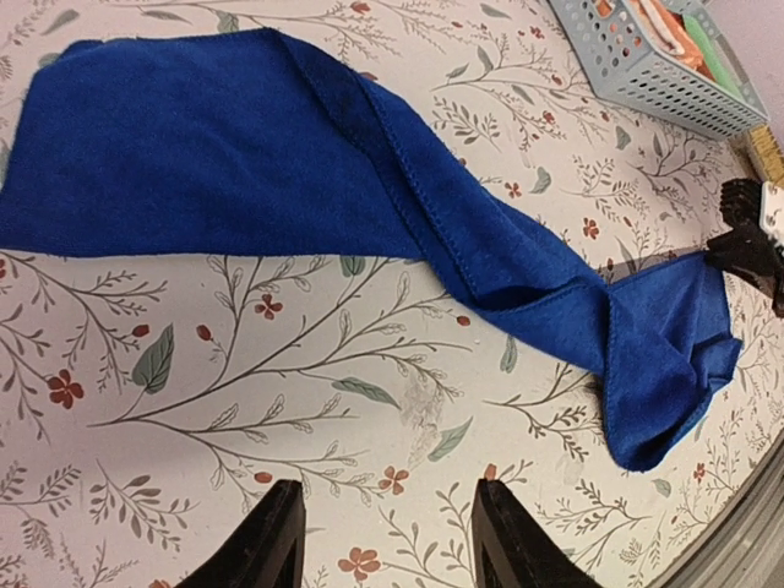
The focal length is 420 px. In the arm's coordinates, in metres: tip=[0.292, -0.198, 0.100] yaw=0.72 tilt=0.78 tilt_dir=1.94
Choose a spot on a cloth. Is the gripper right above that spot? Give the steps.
Cloth: at (137, 159)
Spot straight below the gripper: (323, 453)
Error right in the image ≈ -0.105 m
Error up in the image ≈ 0.138 m
Image right, in the arm's axes = (cos(yaw), sin(yaw)) = (cos(0.72), sin(0.72)) = (0.752, 0.659)
Image up, in the arm's axes = (-sin(yaw), cos(yaw)) = (-0.659, 0.752)
Move = error right * image right + error up * image up = -0.105 * (0.752, 0.659) + 0.138 * (-0.659, 0.752) = (-0.170, 0.035) m
New position = tip + move = (0.292, -0.198) + (-0.170, 0.035) = (0.122, -0.163) m
Length of the move = sqrt((-0.170)^2 + 0.035^2) = 0.174 m
Lined up (within 0.02 m)? 0.174 >= 0.02, so no
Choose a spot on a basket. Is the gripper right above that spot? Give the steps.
Basket: at (630, 72)
Spot straight below the gripper: (323, 453)
Error right in the image ≈ 0.228 m
Error up in the image ≈ 0.270 m
Image right, in the arm's axes = (cos(yaw), sin(yaw)) = (cos(0.72), sin(0.72)) = (0.752, 0.659)
Image up, in the arm's axes = (-sin(yaw), cos(yaw)) = (-0.659, 0.752)
Move = error right * image right + error up * image up = 0.228 * (0.752, 0.659) + 0.270 * (-0.659, 0.752) = (-0.006, 0.353) m
New position = tip + move = (0.292, -0.198) + (-0.006, 0.353) = (0.286, 0.155) m
Length of the move = sqrt((-0.006)^2 + 0.353^2) = 0.353 m
Lined up (within 0.02 m)? 0.353 >= 0.02, so no
